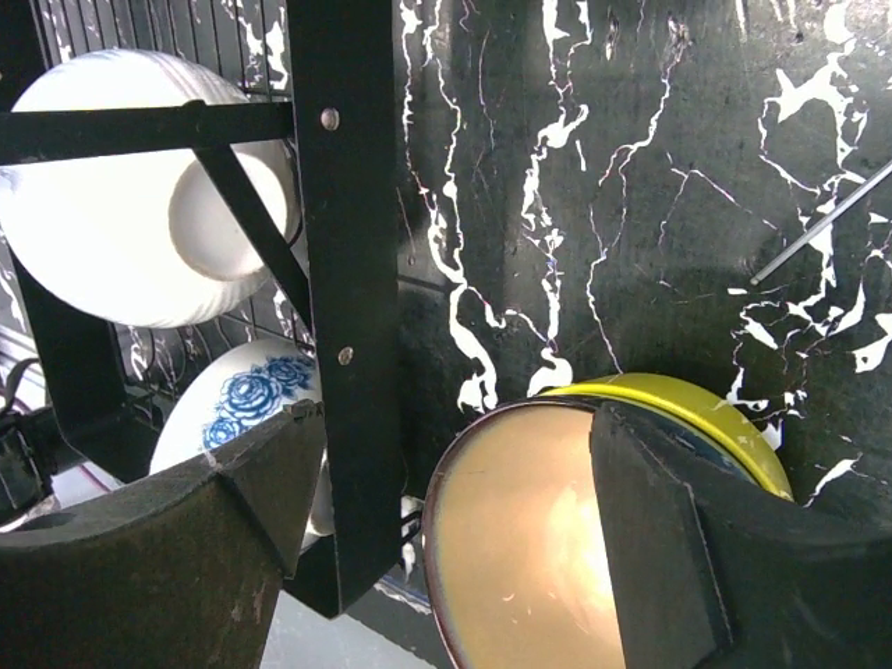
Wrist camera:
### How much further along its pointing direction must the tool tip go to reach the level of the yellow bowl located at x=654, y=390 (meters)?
0.030 meters

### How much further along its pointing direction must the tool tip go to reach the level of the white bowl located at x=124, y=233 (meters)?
0.090 meters

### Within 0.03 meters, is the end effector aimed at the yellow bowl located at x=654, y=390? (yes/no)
no

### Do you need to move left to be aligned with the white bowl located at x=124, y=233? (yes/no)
yes

